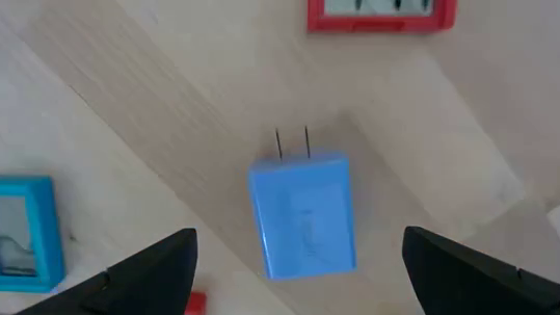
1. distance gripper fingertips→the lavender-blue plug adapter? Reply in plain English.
Estimated at 4.3 cm.
